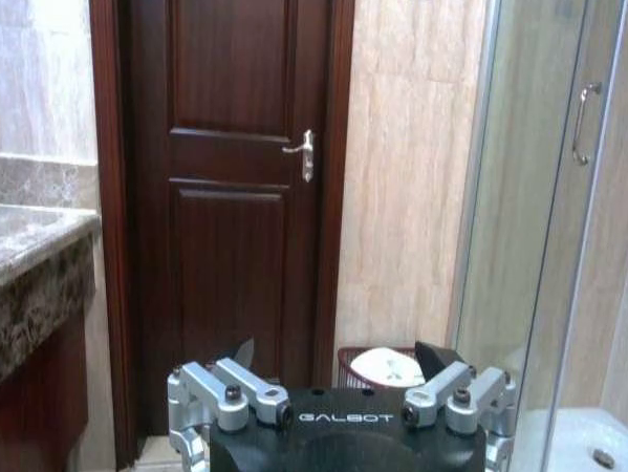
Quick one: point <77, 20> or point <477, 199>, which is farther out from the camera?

Point <477, 199>.

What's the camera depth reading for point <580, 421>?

Roughly 162 centimeters.

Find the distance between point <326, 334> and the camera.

Roughly 139 centimeters.

